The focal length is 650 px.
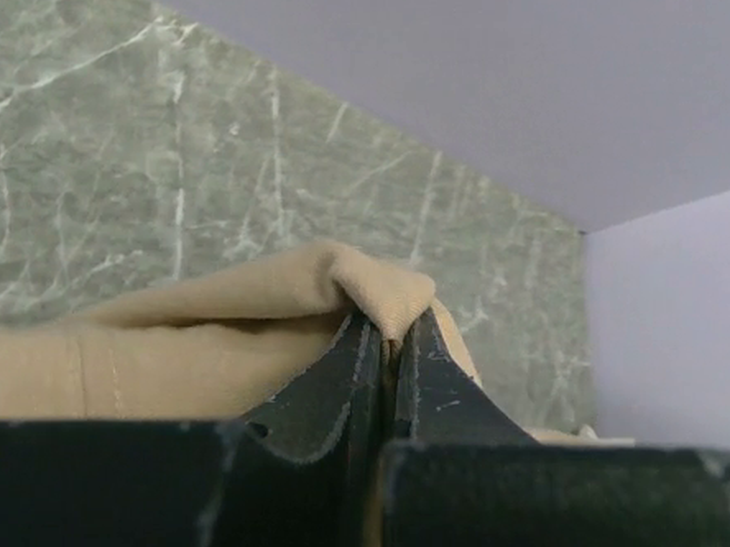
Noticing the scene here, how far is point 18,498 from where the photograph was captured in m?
0.033

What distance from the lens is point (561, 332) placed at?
35.07 inches

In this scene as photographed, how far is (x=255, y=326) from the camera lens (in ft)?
0.589

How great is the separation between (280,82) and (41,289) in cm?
30.6

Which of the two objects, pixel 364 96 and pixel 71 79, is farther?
pixel 364 96

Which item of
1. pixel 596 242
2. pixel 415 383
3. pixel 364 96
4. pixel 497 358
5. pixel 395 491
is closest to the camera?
pixel 395 491

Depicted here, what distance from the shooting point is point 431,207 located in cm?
76.2

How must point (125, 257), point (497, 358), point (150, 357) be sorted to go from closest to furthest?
1. point (150, 357)
2. point (125, 257)
3. point (497, 358)

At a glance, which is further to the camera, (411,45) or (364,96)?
(364,96)

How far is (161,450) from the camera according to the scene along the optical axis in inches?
1.35

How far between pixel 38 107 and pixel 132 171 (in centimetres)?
7.8

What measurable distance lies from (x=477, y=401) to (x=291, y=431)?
0.026 metres

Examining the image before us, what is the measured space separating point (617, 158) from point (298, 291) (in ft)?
2.395

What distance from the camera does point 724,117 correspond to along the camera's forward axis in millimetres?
691

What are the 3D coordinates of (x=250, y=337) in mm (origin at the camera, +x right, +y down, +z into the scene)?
(-30, 17, 176)

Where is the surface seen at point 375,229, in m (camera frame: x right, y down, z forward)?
(0.012, -0.048, 0.692)

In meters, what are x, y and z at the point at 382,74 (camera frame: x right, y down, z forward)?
(0.018, -0.207, 0.660)

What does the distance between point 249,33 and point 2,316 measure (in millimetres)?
332

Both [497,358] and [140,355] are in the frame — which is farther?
[497,358]

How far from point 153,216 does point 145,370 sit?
1.226 ft

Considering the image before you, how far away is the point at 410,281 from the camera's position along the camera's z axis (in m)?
0.144

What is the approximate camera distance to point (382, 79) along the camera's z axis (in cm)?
66.9

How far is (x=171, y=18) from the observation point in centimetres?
57.9
